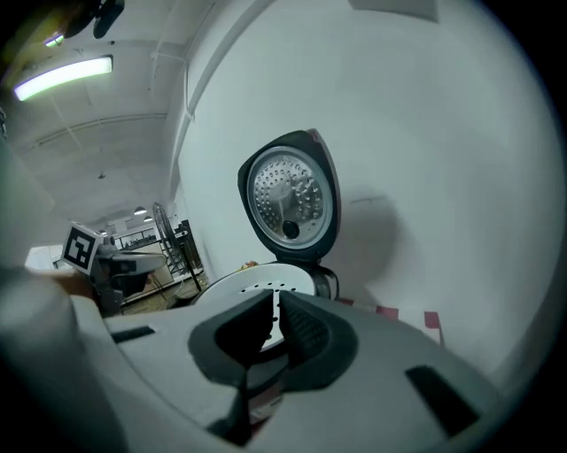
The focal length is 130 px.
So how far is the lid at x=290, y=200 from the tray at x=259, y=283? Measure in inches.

Around 8.7 in, point to point.

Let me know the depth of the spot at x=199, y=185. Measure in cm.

Roughly 105.0 cm.

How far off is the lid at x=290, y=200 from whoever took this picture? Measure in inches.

About 11.2 in from the camera.

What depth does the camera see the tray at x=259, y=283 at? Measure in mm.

About 326 mm from the camera.

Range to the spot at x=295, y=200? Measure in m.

Looks like 0.275 m.

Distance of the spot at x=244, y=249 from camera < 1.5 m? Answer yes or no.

Yes.

